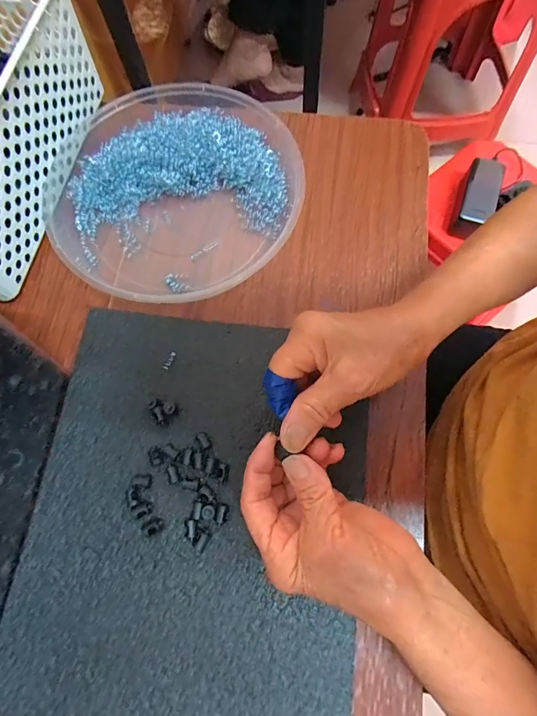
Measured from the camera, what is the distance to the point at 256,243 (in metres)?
0.364

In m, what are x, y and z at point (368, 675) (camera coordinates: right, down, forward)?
(0.068, 0.215, 0.259)

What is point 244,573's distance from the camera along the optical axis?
0.906 feet

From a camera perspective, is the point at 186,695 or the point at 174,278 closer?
the point at 186,695

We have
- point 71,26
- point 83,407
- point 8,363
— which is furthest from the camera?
point 71,26

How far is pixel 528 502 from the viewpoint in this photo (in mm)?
260

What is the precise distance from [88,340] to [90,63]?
287 millimetres

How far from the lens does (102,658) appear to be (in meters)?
0.263

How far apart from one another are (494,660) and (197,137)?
0.458 metres

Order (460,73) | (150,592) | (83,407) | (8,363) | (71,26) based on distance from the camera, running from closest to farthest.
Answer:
(8,363)
(150,592)
(83,407)
(71,26)
(460,73)

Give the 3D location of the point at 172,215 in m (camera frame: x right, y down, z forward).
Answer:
(-0.094, -0.140, 0.376)

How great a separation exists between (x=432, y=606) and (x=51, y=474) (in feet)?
0.920

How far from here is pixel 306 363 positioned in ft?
0.758

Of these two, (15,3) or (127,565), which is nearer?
(127,565)

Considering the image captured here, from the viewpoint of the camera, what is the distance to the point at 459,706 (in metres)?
0.208

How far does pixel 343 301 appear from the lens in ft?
1.149

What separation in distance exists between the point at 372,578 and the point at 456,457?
17.5 centimetres

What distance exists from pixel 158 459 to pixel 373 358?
18.1cm

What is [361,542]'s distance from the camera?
211mm

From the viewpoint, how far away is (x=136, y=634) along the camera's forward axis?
0.265m

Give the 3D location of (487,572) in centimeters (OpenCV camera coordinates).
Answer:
(16.2, 15.8, 28.1)

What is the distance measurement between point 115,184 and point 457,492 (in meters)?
0.423

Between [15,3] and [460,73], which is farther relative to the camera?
[460,73]
